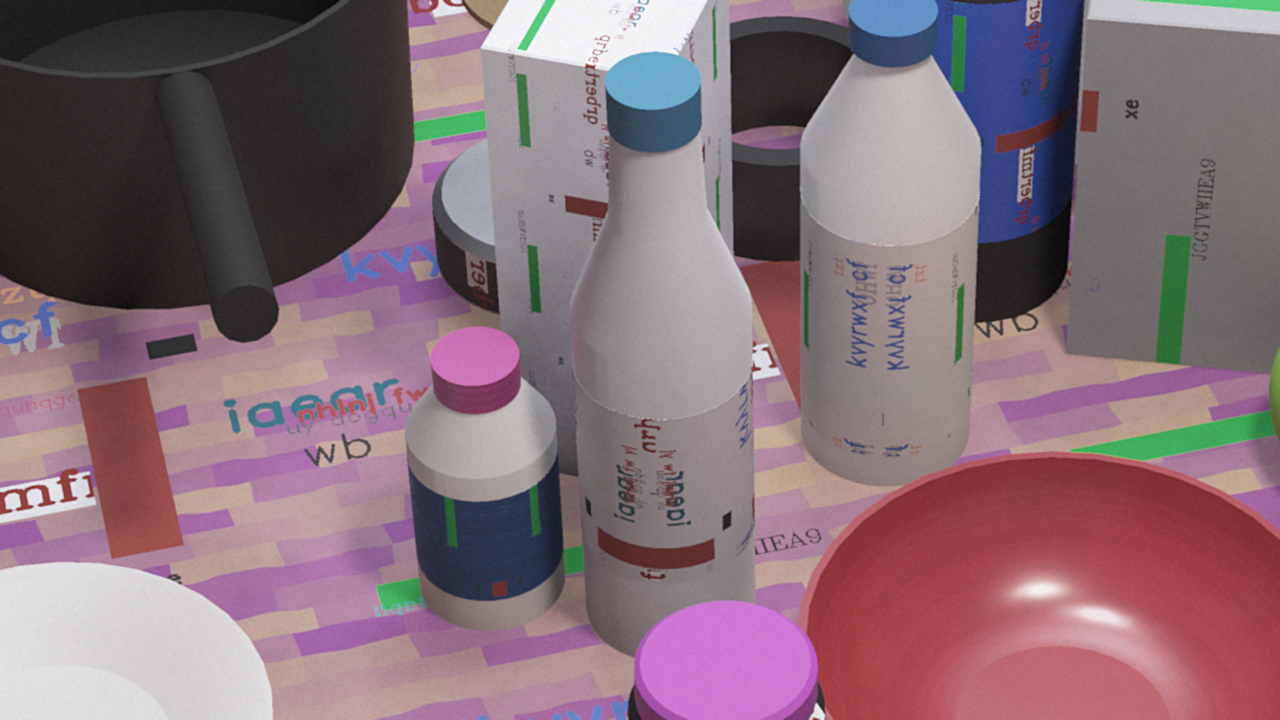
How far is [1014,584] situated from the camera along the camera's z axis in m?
1.287

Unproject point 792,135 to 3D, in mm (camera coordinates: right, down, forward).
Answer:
(62, -91, 1499)

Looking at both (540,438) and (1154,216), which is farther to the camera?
(1154,216)

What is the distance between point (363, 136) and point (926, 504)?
0.289 meters

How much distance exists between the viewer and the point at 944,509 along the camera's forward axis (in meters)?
1.283

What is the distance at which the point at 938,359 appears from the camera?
130.8 centimetres

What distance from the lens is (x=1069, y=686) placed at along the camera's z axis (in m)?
1.260

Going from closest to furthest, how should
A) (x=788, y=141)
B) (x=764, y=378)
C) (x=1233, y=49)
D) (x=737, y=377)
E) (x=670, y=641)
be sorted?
(x=670, y=641) < (x=737, y=377) < (x=1233, y=49) < (x=764, y=378) < (x=788, y=141)

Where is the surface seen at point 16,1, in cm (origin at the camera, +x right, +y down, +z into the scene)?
(-25.9, -14.9, 153.0)

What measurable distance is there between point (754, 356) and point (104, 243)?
9.92 inches

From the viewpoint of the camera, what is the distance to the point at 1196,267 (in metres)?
1.354

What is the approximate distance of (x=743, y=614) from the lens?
113.2cm

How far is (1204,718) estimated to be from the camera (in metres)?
1.246

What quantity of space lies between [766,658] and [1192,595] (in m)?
0.218

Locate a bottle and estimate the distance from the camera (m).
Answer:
(888, 256), 1.270 m

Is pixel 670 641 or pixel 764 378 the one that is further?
pixel 764 378

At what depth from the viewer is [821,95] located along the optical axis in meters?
1.488

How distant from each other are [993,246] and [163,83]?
12.39 inches
